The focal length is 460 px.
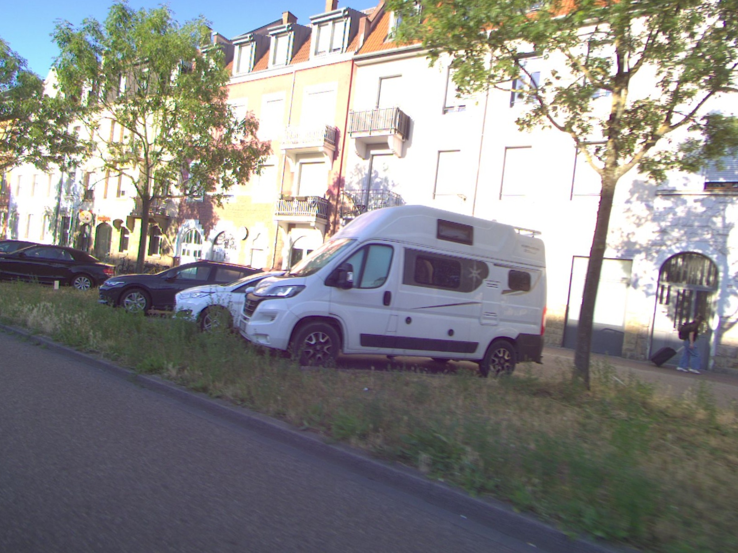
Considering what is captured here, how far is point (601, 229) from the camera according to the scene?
7.11m

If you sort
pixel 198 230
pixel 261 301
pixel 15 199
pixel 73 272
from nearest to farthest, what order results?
pixel 261 301
pixel 73 272
pixel 198 230
pixel 15 199

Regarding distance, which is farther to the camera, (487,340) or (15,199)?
(15,199)

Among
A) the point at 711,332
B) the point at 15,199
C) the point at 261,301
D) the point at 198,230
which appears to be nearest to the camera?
the point at 261,301

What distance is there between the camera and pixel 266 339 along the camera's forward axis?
6.60 metres

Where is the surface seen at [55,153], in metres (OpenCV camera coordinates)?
(-14.20, -5.34, 20.77)

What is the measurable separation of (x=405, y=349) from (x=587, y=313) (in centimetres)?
291

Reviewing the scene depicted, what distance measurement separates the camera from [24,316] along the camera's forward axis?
26.3ft

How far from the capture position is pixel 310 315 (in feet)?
21.6

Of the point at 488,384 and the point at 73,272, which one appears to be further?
the point at 73,272

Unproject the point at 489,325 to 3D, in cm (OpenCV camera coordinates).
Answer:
(211, 83, 791)

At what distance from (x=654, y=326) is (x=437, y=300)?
1022cm

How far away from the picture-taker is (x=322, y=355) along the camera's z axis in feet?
22.0

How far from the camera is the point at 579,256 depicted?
15.3 m

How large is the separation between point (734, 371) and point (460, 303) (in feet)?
34.1

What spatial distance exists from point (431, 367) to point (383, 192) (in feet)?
40.0

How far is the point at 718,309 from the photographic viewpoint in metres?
13.1

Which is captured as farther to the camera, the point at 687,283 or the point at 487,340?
the point at 687,283

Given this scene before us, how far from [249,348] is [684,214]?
44.8 ft

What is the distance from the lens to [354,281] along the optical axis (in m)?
6.91

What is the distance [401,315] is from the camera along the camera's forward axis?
7213 mm

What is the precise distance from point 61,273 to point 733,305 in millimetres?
20337

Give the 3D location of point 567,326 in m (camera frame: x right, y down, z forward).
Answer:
(6.76, 1.63, 15.44)
